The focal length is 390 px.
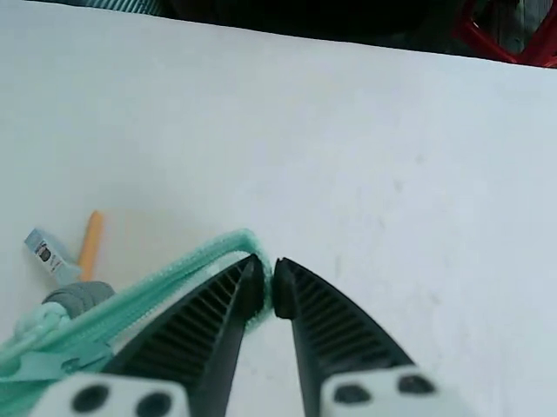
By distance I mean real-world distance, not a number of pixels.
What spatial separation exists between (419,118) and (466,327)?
7.19 inches

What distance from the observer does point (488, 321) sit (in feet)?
0.999

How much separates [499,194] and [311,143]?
6.53 inches

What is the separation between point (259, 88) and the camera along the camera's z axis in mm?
383

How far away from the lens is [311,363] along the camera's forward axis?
3.43 inches

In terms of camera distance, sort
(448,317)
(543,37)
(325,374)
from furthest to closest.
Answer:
(543,37)
(448,317)
(325,374)

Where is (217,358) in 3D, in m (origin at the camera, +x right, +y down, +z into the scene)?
(-0.013, 0.037, 0.094)

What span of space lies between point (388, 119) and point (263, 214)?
14.5 cm

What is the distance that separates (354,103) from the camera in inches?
14.61

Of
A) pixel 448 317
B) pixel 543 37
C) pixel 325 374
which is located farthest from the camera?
pixel 543 37

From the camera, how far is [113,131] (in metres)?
0.378

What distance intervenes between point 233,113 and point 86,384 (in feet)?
1.059

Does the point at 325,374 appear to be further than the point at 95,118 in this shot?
No

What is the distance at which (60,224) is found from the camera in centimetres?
35.0

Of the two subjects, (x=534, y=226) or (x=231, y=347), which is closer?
(x=231, y=347)

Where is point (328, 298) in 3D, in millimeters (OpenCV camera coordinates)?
(15, 27, 110)

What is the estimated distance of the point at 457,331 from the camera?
304 mm

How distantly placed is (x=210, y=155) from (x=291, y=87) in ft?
0.338

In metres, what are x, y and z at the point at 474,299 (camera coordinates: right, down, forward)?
(0.157, 0.076, 0.310)

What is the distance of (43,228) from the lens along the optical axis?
350 millimetres

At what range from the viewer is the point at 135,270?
1.091ft

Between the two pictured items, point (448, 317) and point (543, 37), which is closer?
point (448, 317)

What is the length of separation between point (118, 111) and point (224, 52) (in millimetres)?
119
